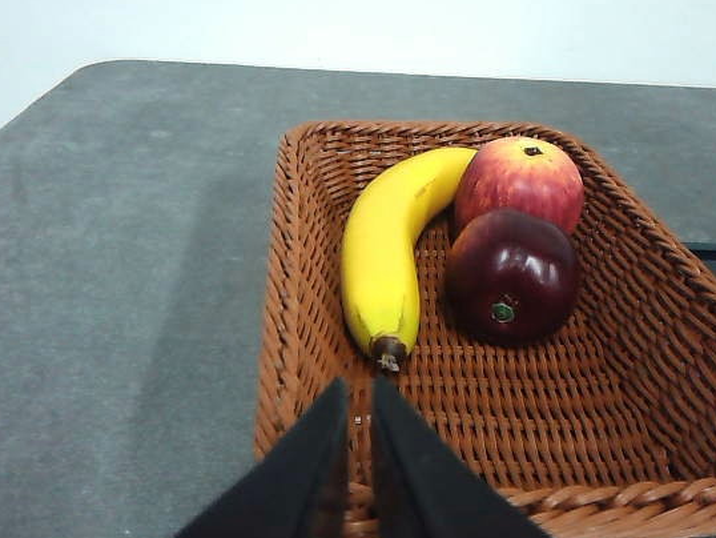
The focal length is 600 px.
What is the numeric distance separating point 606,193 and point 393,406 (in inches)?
10.78

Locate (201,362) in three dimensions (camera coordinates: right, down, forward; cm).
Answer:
(-7.6, 4.5, 29.4)

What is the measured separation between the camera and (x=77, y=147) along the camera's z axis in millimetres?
491

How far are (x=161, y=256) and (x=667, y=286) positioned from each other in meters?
0.276

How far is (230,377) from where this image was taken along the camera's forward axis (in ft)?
0.941

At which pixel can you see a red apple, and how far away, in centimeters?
[522,179], 31.6 centimeters

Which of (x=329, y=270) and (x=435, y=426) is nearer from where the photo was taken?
(x=435, y=426)

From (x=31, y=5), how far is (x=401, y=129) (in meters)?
0.496

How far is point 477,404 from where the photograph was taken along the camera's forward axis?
0.878 ft

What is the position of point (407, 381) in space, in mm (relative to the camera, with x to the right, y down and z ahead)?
(23, 51, 275)

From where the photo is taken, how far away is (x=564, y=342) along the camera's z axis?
0.304m

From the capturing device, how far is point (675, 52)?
701mm

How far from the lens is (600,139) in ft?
1.858

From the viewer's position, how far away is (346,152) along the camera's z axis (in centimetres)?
39.4

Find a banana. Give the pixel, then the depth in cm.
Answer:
(383, 256), 28.9 cm

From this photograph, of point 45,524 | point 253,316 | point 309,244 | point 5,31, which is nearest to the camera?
point 45,524

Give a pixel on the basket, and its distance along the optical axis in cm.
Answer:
(310,329), 24.4 cm

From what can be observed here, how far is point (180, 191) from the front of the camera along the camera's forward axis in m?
0.437

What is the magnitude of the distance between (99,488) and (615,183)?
29.8 cm

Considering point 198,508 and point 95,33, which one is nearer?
point 198,508

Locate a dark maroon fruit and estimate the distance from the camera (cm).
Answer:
(511, 276), 27.2 cm
